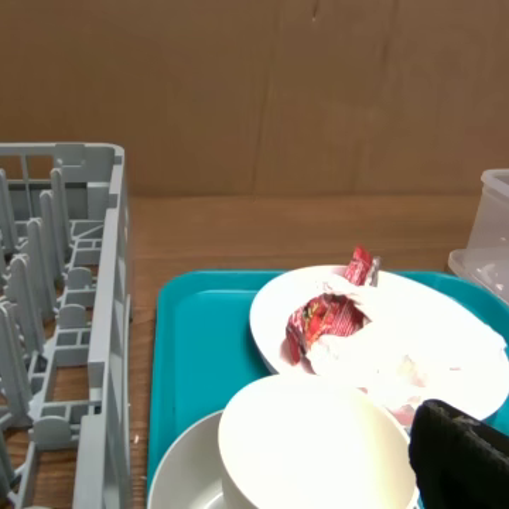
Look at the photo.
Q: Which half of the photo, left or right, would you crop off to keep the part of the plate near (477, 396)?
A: Left.
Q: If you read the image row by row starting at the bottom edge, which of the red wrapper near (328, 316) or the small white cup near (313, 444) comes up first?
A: The small white cup.
